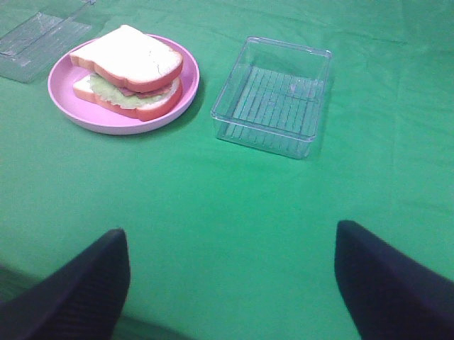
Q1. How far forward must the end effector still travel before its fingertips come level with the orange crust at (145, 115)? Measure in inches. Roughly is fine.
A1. The forward offset of the orange crust at (145, 115) from the gripper's fingertips along the approach axis is 14 inches.

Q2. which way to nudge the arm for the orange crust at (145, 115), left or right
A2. With the gripper as reference, the orange crust at (145, 115) sits to the left.

